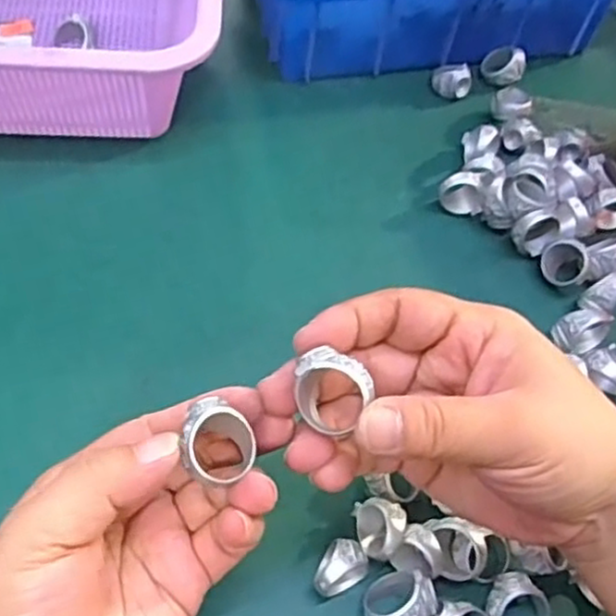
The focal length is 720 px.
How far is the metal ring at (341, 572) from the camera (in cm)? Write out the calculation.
Endpoints: (338, 538), (338, 595)
Real size: about 2.4 cm
Size in the image = 595 - 538 = 57 px
Depth = focal length * real size / size in the image = 720 * 2.4 / 57 = 30.3 cm
